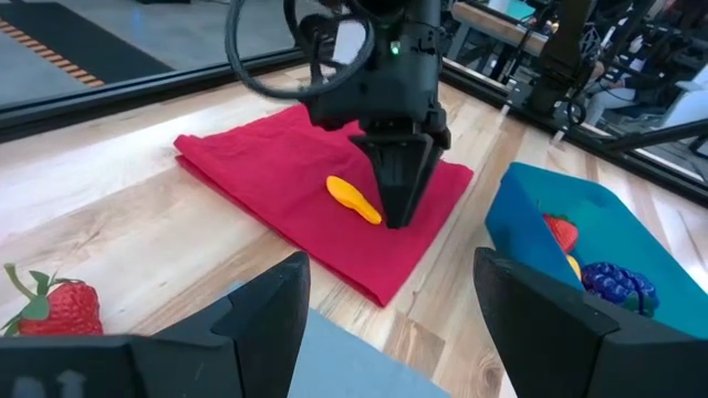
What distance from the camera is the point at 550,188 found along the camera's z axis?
380 millimetres

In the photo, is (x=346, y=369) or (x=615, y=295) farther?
(x=615, y=295)

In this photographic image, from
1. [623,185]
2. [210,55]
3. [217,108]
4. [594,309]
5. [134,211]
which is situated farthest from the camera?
[210,55]

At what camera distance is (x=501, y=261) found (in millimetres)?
93

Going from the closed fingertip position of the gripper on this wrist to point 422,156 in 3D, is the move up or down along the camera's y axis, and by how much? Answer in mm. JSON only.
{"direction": "up", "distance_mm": 53}

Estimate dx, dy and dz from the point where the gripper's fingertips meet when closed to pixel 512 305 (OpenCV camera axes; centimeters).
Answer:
(2.6, 0.5, -2.7)

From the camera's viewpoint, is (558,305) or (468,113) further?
(468,113)

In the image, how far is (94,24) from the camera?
2233 millimetres

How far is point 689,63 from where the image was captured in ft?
6.402

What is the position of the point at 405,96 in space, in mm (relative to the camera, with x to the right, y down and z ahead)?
(28, -61, 207)

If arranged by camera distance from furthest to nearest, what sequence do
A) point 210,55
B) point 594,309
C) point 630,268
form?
point 210,55 > point 630,268 > point 594,309

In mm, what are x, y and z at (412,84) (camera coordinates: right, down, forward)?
(32, -69, 210)

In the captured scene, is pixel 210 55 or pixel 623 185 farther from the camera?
pixel 210 55

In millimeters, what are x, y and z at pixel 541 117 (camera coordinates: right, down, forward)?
(347, -160, 673)

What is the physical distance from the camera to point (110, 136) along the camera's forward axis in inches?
12.51

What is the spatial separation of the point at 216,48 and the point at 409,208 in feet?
8.776

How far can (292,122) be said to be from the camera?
0.421 m

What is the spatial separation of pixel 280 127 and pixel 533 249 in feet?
0.937

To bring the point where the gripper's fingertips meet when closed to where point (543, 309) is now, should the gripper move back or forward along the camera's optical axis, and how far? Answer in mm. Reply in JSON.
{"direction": "back", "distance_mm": 38}

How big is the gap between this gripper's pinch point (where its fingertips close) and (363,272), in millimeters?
173

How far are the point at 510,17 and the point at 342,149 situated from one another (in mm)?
2011

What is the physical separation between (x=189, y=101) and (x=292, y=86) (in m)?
0.153

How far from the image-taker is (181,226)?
0.269 metres

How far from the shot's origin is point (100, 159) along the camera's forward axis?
0.964ft

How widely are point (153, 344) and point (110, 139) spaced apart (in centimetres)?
34.7

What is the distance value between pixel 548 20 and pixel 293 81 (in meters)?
1.893

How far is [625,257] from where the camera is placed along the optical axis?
0.340m
